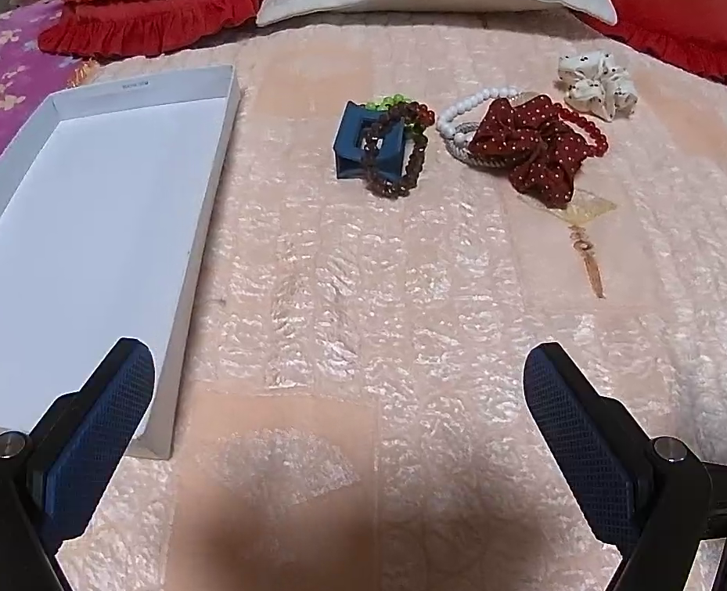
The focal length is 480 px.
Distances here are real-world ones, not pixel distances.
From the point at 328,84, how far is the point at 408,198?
17.1 cm

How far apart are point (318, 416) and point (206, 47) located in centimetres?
44.7

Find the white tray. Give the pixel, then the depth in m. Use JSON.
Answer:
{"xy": [71, 243], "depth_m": 0.300}

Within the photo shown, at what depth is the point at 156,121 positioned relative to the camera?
388 mm

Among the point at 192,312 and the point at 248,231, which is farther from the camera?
the point at 248,231

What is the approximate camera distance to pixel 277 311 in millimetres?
274

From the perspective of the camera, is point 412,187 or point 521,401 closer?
point 521,401

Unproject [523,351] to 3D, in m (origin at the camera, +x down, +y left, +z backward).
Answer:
(0.033, -0.088, -0.256)

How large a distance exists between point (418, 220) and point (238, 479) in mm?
195

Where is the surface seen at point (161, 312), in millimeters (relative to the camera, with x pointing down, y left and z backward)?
(13, 118, -267)

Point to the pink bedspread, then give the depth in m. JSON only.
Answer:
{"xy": [384, 321], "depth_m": 0.270}

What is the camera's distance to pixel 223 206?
0.325m

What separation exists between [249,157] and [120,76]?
0.242 metres

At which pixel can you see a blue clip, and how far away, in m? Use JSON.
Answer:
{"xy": [354, 150], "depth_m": 0.323}

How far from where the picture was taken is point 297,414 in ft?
0.780

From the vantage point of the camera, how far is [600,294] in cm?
27.6

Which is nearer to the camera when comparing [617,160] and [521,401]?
[521,401]

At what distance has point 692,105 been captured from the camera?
1.336 ft

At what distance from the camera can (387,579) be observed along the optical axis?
0.188 meters

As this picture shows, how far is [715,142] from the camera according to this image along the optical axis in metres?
0.371
